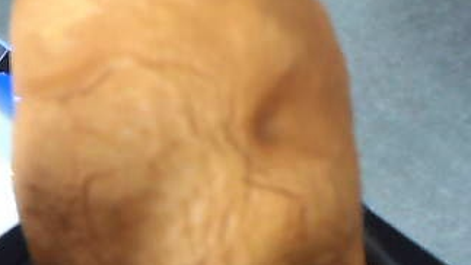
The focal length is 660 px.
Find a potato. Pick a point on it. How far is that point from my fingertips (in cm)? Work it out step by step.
Where the fingertips would meet: at (213, 212), depth ≈ 13.4 cm
Potato: at (188, 185), depth ≈ 8.3 cm
Ahead = object depth - fingertip depth = 8.3 - 13.4 = -5.1 cm
Right of the fingertips ≈ -0.3 cm
Down from the fingertips ≈ -1.3 cm
Straight-line distance = sqrt(ahead^2 + right^2 + down^2) = sqrt((-5.1)^2 + (-0.3)^2 + (-1.3)^2) = 5.3 cm
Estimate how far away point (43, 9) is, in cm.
8.7
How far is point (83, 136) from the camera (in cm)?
8.5
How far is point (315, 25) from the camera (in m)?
0.096
